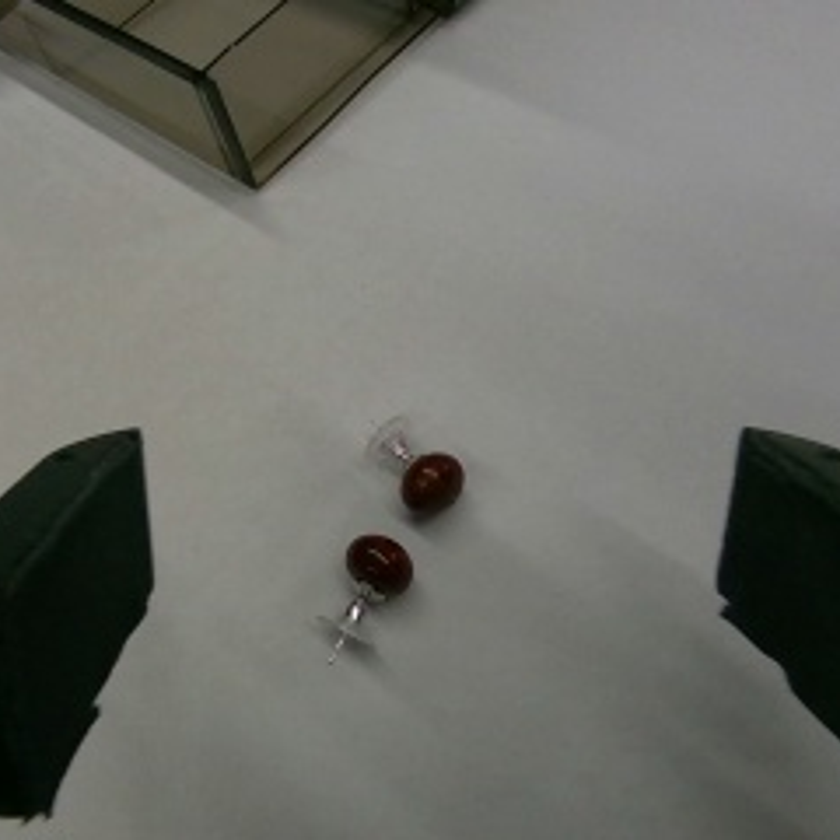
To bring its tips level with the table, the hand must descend 2 cm.
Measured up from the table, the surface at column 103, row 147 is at 0 cm.
